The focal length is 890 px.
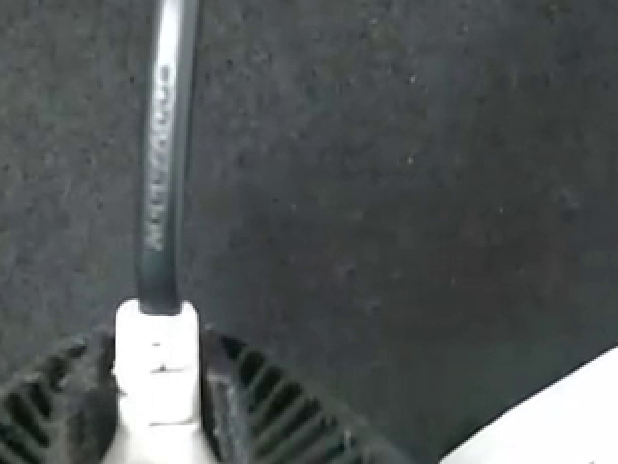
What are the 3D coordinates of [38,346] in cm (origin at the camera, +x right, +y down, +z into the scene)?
(-4.7, 2.0, 15.3)

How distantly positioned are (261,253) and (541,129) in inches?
2.11

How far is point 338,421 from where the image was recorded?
112 millimetres

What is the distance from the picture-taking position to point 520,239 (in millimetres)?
161

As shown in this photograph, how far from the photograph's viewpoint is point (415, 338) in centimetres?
15.9

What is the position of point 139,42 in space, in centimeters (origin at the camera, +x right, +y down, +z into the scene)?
(-3.0, -3.4, 15.7)

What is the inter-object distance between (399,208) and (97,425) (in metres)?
0.067

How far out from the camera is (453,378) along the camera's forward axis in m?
0.159

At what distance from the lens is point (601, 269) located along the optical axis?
162 mm

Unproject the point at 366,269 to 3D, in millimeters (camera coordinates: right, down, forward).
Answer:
(10, 7, 159)

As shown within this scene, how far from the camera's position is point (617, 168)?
16.3 centimetres

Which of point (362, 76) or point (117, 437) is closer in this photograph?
point (117, 437)

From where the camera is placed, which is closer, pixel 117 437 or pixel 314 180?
pixel 117 437

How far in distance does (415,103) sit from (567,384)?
5.5 cm

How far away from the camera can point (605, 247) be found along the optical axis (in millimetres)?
162

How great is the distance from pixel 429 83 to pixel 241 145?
3.5 cm

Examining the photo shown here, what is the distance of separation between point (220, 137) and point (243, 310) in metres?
0.031

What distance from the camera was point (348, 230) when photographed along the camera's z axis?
0.521 feet

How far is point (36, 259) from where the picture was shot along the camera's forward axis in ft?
0.505

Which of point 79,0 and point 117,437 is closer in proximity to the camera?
point 117,437

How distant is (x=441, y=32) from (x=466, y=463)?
7.5 centimetres
